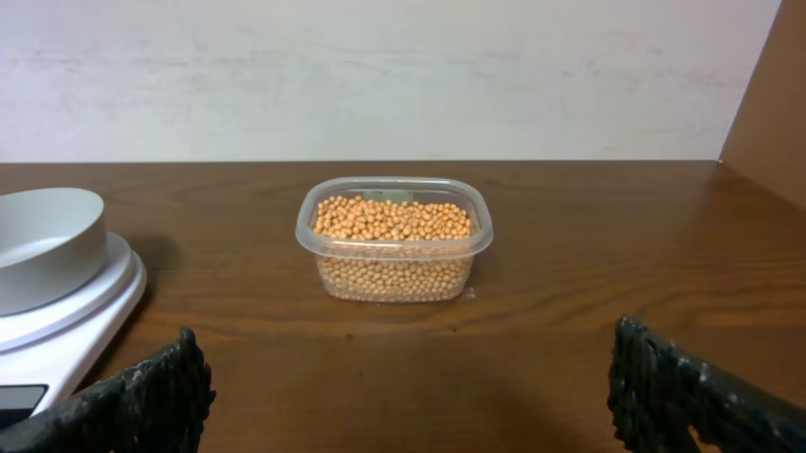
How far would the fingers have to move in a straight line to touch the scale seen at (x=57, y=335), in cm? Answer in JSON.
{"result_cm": 29.9}
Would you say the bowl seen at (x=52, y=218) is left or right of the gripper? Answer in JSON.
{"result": "left"}
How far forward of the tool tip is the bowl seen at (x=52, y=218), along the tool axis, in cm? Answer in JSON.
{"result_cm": 22.3}
